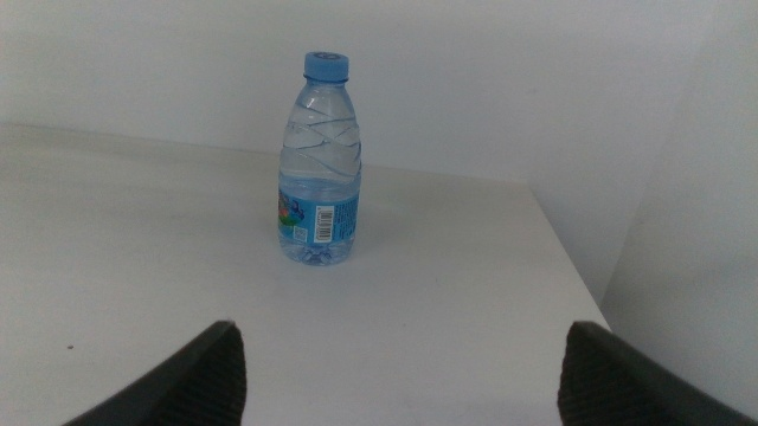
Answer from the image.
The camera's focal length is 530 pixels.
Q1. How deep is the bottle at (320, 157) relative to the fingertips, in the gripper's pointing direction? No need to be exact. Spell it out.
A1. thirty centimetres

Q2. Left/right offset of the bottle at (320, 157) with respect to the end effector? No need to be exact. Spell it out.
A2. left: five centimetres

